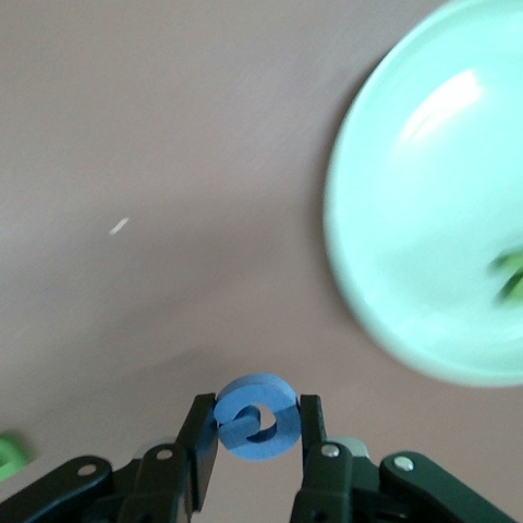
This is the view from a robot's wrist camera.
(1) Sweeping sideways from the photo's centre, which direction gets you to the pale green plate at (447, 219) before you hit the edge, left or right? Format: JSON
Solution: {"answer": "right"}
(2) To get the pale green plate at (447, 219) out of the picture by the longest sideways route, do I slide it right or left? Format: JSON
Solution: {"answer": "left"}
